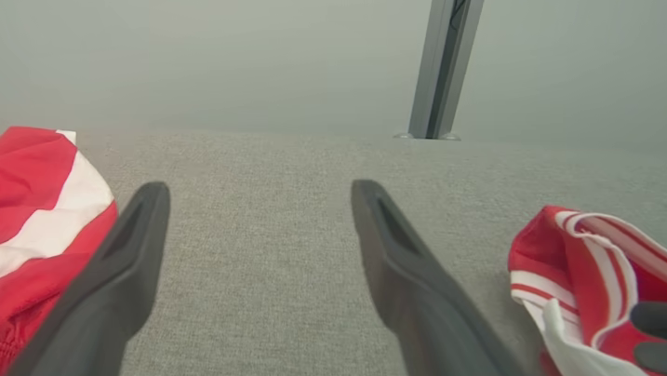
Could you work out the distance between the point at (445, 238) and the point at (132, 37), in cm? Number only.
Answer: 59.6
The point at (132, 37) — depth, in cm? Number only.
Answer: 67.6
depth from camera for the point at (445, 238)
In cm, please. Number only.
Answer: 31.4
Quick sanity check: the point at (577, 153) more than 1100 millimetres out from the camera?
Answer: No
